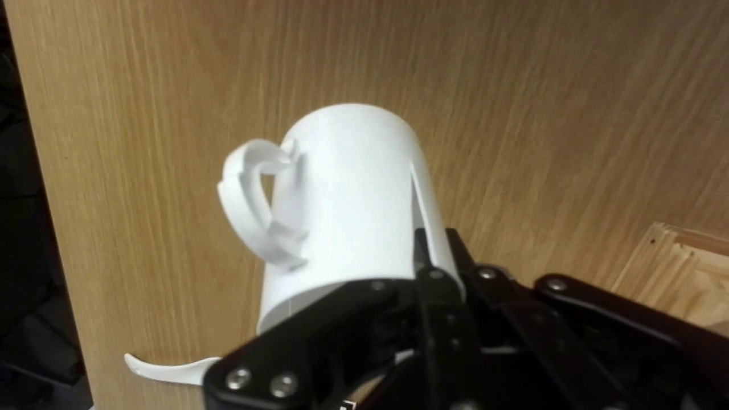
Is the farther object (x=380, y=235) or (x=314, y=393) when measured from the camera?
(x=380, y=235)

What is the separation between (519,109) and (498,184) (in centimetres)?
3.9

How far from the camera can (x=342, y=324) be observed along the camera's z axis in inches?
4.04

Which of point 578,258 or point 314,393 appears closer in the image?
point 314,393

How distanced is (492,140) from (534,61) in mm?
40

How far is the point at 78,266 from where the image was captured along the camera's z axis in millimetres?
310

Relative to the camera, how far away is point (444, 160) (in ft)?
0.71

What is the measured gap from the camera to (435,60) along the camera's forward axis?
0.648 ft

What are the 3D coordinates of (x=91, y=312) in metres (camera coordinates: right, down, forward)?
(-0.213, 0.082, 0.328)

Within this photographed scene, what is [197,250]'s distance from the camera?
0.28 m

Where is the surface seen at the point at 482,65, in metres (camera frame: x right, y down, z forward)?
(0.055, -0.066, 0.194)

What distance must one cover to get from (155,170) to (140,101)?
4.2 cm

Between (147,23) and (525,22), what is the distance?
0.19m

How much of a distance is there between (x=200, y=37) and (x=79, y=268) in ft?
0.67

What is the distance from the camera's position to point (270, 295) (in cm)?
13.5

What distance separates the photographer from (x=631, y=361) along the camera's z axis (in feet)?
0.34

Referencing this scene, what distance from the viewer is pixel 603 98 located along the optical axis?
0.619 ft

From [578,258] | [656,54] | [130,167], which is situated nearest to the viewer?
[656,54]

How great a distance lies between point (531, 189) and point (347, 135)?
105mm

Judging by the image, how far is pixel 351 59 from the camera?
0.675 feet

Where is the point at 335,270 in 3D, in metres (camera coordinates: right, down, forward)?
(-0.009, 0.019, 0.129)

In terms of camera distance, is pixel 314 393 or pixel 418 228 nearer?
pixel 314 393

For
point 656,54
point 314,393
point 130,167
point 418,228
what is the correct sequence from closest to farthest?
point 314,393 → point 418,228 → point 656,54 → point 130,167
